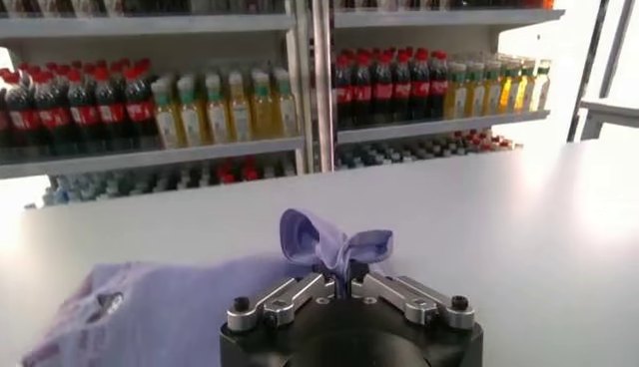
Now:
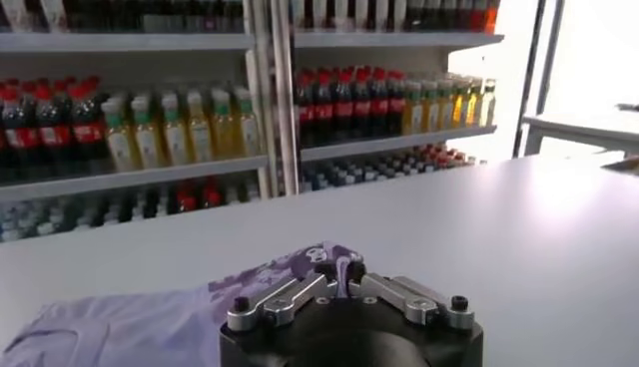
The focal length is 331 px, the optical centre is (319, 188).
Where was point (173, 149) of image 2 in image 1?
[215, 128]
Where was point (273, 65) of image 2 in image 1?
[312, 46]
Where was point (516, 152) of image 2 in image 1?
[571, 138]
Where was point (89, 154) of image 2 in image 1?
[140, 131]
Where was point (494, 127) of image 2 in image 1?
[547, 112]
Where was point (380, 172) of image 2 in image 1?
[419, 156]
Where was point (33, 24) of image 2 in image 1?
[93, 9]
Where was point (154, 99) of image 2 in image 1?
[198, 79]
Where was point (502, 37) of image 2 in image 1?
[562, 13]
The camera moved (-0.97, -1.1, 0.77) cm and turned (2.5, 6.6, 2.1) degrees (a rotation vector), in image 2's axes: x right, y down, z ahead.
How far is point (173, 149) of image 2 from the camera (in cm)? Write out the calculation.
Same point in image 1: (215, 128)
Lens distortion: small
Corrected for the turn = (215, 128) rotated by (-2.5, -6.6, -2.1) degrees = (170, 145)
Parallax in y = 145 − 149 = -4 px, too small to triangulate
Depth by eye ≈ 96.3 cm
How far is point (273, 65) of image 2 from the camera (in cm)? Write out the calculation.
Same point in image 1: (312, 46)
Lens distortion: small
Corrected for the turn = (312, 46) rotated by (-2.5, -6.6, -2.1) degrees = (269, 63)
Parallax in x = 269 − 273 = -4 px, too small to triangulate
Depth by eye ≈ 89.6 cm
